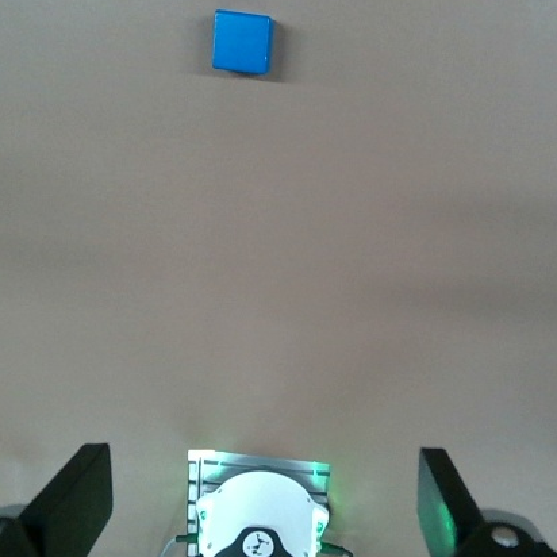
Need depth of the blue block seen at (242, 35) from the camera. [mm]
471 millimeters.

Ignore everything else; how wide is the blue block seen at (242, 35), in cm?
About 5.2 centimeters.

